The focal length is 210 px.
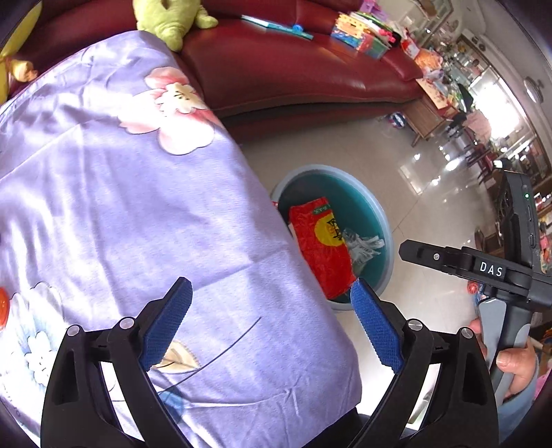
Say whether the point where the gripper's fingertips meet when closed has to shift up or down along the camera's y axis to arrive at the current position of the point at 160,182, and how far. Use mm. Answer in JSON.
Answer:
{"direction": "up", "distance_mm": 74}

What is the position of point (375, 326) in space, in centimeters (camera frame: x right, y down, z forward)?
(4.8, 4.6, 7.9)

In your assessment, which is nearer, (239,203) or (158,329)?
(158,329)

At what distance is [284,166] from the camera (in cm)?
86.9

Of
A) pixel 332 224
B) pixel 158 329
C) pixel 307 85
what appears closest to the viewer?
pixel 158 329

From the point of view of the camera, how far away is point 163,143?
0.613 ft

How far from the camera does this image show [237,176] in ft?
0.63

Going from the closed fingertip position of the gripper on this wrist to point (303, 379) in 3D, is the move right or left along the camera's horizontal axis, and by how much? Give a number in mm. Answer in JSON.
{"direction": "right", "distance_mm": 30}

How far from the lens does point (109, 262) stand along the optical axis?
0.439ft

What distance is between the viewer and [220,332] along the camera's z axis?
14.4cm

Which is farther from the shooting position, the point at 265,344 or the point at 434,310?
the point at 434,310

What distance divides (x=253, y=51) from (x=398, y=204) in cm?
107.6

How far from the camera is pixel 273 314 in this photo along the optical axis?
0.528ft

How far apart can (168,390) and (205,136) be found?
0.23 metres

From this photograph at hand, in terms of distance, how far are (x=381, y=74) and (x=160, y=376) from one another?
1423mm

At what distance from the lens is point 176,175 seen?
18.0 centimetres

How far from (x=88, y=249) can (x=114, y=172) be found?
7.8 centimetres

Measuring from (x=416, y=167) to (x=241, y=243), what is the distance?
175.3 cm

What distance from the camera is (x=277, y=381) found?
142 mm

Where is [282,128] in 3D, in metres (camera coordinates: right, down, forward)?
(0.050, -0.360, 0.733)

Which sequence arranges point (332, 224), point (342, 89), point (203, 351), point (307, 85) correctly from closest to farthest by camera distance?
1. point (203, 351)
2. point (332, 224)
3. point (307, 85)
4. point (342, 89)

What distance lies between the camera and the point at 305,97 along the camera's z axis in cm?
58.7

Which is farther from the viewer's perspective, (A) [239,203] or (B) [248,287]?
(A) [239,203]

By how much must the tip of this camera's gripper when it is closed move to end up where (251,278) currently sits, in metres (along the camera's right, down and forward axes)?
(-0.014, 0.008, 0.034)

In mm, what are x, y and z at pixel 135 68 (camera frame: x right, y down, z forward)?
(-191, -223, 195)

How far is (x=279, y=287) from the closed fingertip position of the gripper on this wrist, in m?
0.04

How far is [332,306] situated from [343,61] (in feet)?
3.14
